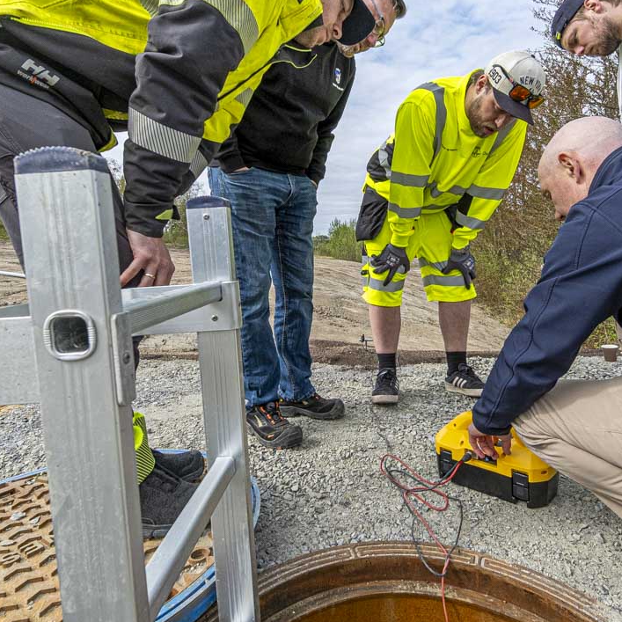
Estimate the camera's range to the yellow measuring device. Report lengths in m. Answer: 1.27 m
